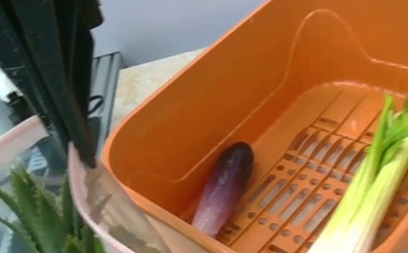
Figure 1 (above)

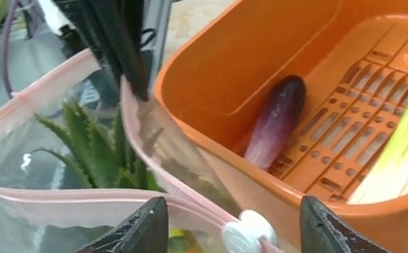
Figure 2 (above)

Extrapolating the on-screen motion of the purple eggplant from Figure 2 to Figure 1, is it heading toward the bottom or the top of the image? The bottom.
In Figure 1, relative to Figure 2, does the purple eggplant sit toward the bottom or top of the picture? Bottom.
